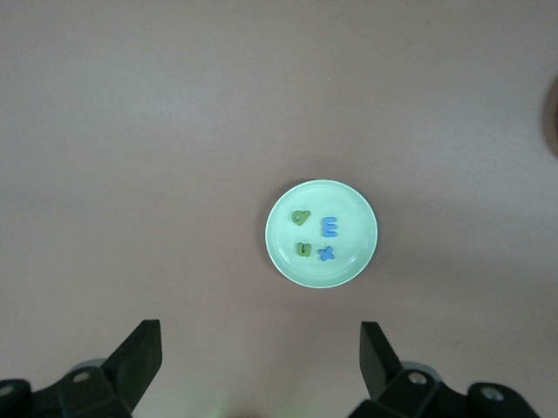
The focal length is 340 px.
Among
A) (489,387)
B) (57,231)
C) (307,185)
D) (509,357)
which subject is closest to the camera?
(489,387)

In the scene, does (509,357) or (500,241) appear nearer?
(500,241)

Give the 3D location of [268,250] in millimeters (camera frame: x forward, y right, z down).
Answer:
(610, -23, 68)

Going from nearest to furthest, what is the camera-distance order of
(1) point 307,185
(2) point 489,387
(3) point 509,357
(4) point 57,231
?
(2) point 489,387
(1) point 307,185
(4) point 57,231
(3) point 509,357

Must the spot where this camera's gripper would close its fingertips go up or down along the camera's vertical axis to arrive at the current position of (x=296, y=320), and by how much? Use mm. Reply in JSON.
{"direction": "down", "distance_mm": 151}

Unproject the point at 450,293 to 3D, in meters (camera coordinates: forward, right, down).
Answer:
(0.655, 0.329, 0.159)

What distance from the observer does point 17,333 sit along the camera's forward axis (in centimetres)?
67.0

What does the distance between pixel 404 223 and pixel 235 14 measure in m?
0.471

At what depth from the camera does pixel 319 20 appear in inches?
22.15

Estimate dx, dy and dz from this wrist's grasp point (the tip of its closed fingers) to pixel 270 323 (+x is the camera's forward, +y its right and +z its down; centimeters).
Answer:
(50.3, -1.2, 15.7)

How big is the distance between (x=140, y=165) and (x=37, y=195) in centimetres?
20.4

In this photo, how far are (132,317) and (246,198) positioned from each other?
0.331 metres

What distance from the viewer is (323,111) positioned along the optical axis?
1.941 ft

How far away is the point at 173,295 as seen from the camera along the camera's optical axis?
65.7cm

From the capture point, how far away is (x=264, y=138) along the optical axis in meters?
0.600

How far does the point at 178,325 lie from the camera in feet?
2.196

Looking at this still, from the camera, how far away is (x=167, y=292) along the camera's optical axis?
65.6 cm

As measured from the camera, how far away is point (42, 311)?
662mm

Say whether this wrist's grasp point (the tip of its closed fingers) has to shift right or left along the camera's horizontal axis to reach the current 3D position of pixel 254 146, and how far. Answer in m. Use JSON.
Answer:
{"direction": "left", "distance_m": 0.039}

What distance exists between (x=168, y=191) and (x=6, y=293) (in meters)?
0.387

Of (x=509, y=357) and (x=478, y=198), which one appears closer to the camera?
(x=478, y=198)

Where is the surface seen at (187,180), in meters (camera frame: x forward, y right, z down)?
(0.615, -0.171, -0.058)

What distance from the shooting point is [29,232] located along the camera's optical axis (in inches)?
24.88

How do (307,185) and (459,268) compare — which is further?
(459,268)

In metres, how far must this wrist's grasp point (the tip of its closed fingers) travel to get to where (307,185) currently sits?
0.445

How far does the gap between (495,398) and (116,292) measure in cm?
68.8

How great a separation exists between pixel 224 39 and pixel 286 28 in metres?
0.106
